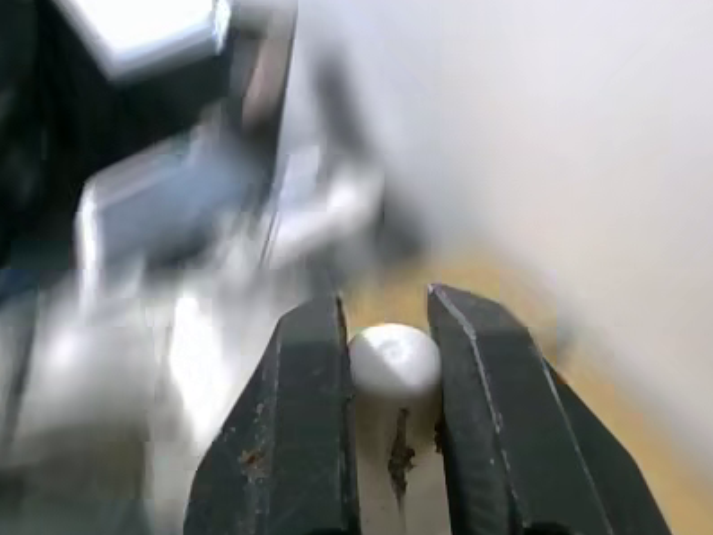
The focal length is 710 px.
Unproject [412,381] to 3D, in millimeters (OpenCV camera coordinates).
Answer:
(7, 14, 84)

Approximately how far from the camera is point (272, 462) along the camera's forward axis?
6.4 cm

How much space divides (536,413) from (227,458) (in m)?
0.031

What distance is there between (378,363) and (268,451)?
24mm

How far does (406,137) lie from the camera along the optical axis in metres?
0.805

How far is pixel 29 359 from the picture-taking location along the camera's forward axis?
0.778 ft

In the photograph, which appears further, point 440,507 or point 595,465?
point 440,507

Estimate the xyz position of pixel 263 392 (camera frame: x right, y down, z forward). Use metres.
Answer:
(-0.010, 0.014, 0.076)

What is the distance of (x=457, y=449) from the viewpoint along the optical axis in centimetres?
7.4

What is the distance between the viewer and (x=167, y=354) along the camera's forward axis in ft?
0.764

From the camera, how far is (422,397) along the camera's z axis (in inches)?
3.30

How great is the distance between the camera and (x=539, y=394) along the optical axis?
0.072 m

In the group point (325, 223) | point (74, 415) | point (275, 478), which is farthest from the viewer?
point (325, 223)

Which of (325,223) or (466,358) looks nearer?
(466,358)

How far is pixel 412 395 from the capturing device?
3.29 inches

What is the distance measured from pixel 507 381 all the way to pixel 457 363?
1.0cm

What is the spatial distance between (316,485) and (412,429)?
0.027 metres
